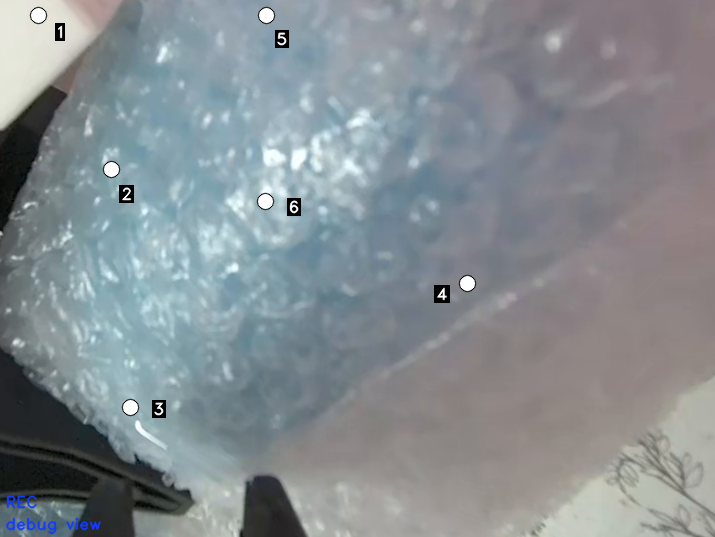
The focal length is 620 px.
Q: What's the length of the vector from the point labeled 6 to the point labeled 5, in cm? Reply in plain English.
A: Looks like 2 cm.
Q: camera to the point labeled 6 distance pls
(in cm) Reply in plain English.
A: About 7 cm.
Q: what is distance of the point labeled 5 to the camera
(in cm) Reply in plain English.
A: That's 7 cm.
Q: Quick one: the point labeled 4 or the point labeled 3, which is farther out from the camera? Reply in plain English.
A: My answer is the point labeled 3.
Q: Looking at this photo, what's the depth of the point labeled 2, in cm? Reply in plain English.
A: It's about 9 cm away.
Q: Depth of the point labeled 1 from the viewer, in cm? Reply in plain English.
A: The depth is 7 cm.
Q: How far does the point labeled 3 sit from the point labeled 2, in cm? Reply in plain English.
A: My estimate is 4 cm.
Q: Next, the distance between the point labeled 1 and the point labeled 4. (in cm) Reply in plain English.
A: Around 6 cm.
